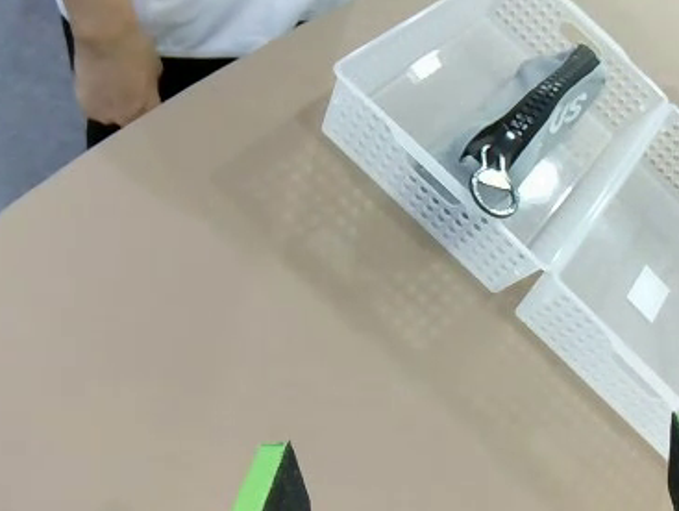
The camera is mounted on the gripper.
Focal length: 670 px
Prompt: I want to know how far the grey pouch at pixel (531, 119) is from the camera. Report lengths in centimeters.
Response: I'd say 48.8 cm.

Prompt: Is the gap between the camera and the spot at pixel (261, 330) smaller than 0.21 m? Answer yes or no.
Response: no

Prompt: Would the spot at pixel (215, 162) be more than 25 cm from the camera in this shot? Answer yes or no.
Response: yes

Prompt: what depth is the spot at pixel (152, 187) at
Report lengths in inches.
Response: Maybe 18.3 in.

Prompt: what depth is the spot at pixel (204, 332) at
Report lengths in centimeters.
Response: 43.3 cm, roughly.

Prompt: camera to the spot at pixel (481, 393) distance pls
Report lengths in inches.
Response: About 18.8 in from the camera.

